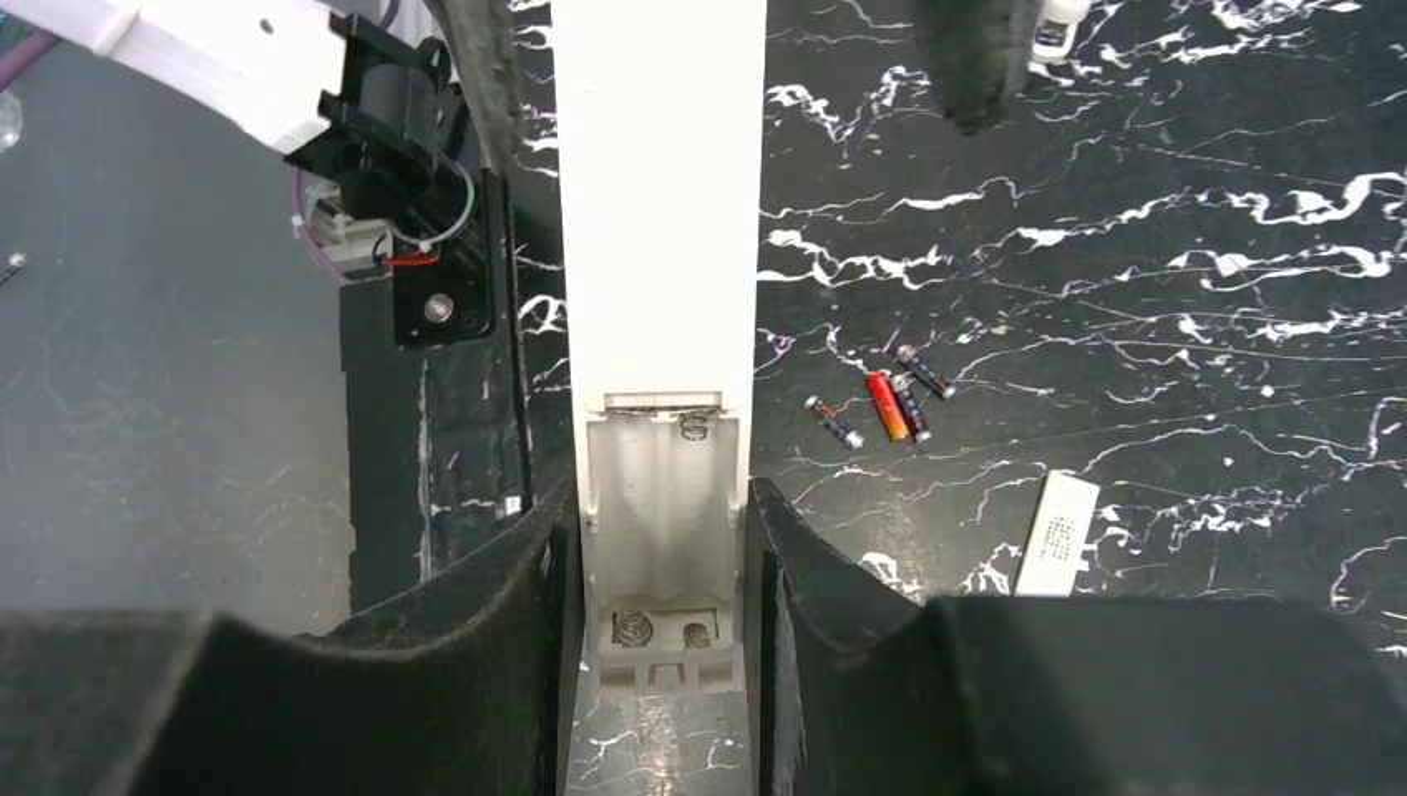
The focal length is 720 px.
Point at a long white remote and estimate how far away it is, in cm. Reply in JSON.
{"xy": [661, 199], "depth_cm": 10.3}
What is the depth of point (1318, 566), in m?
0.39
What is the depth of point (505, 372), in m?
0.48
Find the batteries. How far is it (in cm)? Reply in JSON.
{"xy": [883, 403], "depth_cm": 43.4}
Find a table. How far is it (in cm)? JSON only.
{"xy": [1162, 249], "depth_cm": 43.9}
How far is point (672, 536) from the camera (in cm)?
12.7
